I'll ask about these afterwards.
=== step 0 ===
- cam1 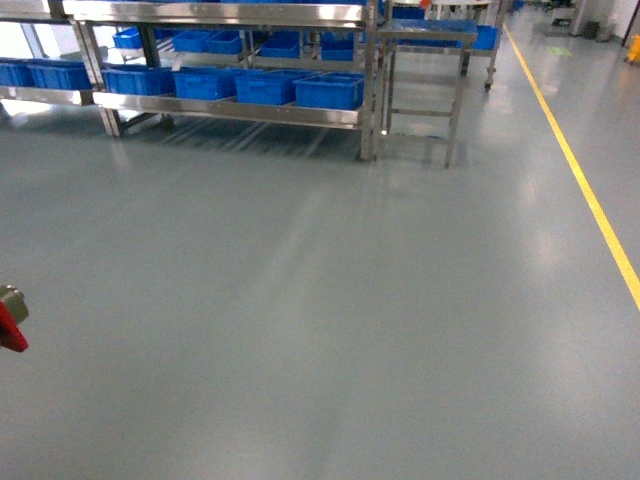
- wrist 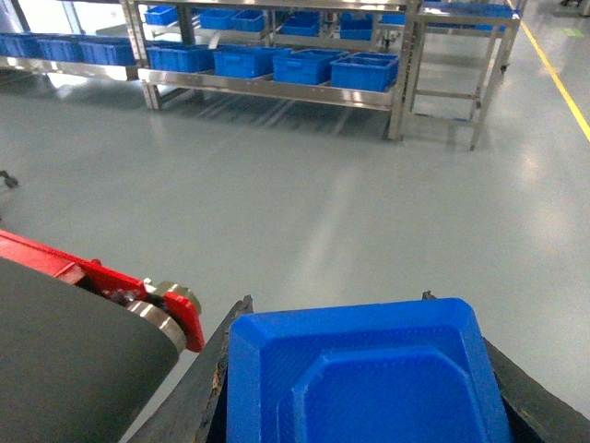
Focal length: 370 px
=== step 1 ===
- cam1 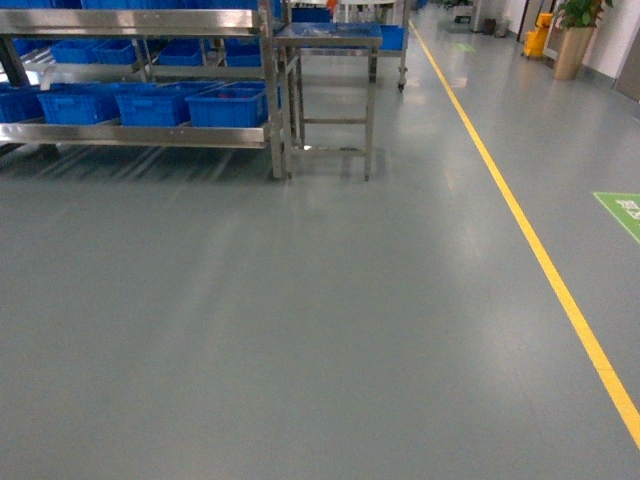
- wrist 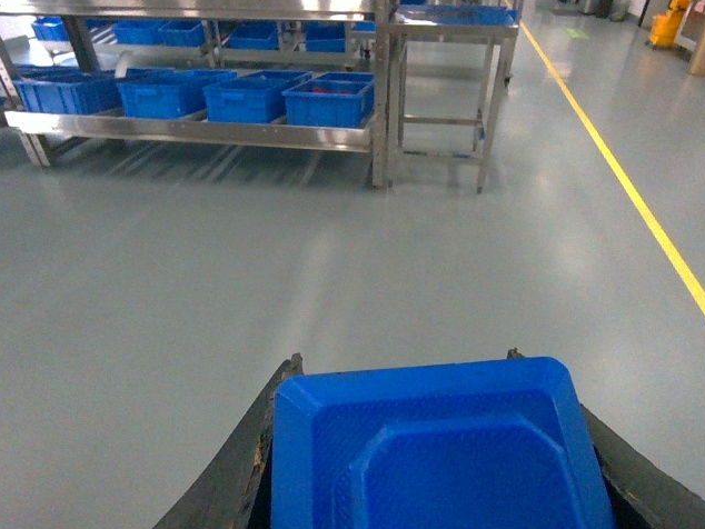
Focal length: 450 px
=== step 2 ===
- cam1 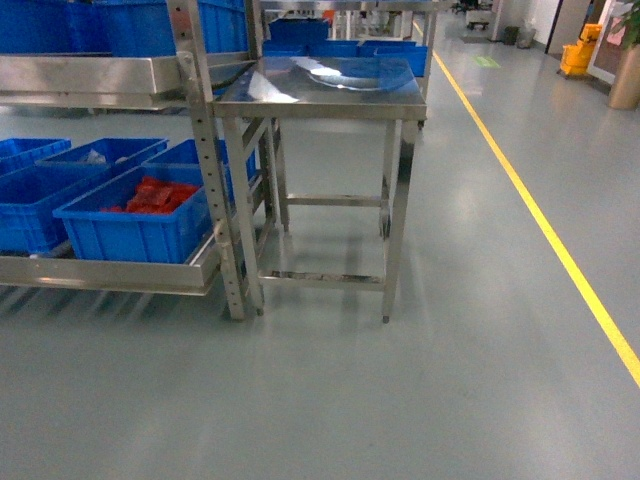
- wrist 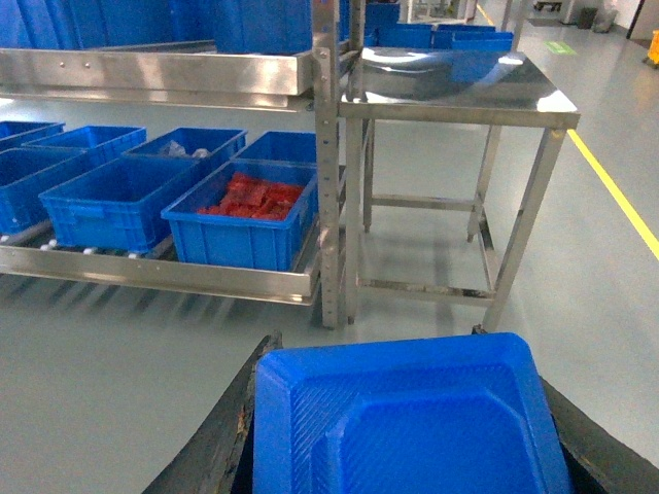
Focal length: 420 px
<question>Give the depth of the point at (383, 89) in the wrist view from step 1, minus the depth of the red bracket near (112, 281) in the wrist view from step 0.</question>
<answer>1613 millimeters.</answer>
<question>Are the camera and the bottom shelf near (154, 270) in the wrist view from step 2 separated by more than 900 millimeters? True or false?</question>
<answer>True.</answer>
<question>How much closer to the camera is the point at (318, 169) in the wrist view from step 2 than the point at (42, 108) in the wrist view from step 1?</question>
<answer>1219 millimeters.</answer>
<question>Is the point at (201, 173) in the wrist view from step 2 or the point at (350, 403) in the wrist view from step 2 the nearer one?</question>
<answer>The point at (350, 403) in the wrist view from step 2.</answer>
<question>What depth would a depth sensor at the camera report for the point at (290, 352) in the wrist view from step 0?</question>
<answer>64 millimeters.</answer>
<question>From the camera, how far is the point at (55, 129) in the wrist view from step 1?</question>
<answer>2304 millimeters.</answer>
